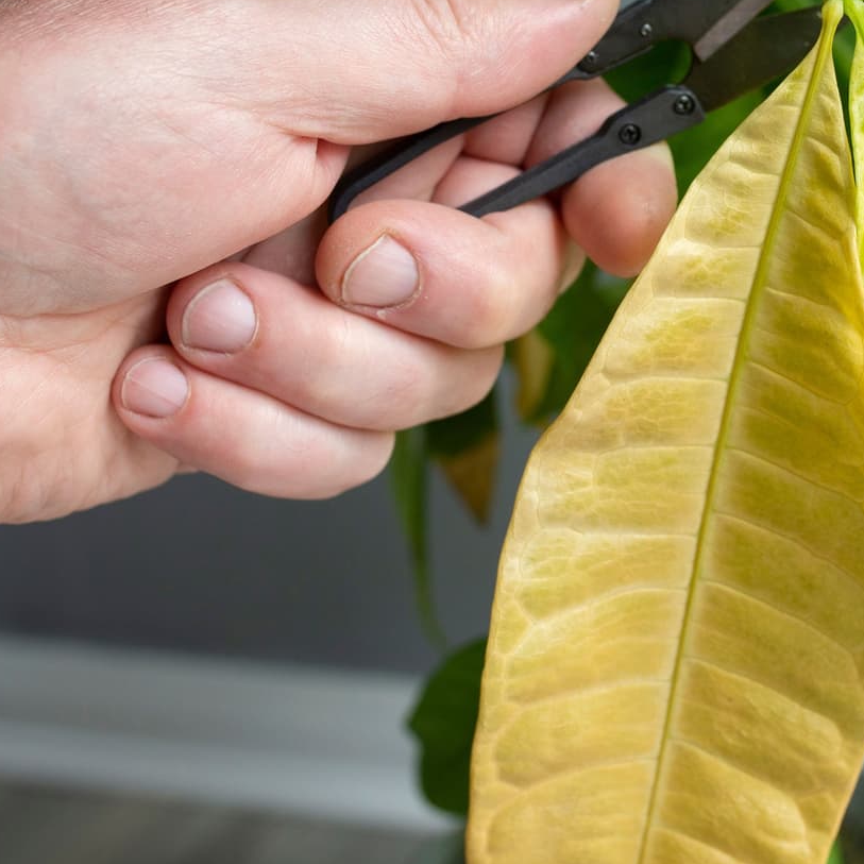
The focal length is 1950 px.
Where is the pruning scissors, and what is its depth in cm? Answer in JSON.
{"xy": [636, 33], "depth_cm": 33.9}
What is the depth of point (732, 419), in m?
0.27
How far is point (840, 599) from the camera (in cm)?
26.9
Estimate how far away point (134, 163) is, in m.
0.32
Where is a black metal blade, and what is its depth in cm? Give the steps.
Pixel: (754, 57)
Endpoints: (693, 92), (819, 20)
Size in the image = sqrt((819 - 693)**2 + (92 - 20)**2) = 145 px
Actual size ~ 2.5 cm
Depth = focal length * actual size / size in the image = 1950 * 2.5 / 145 = 33.6 cm
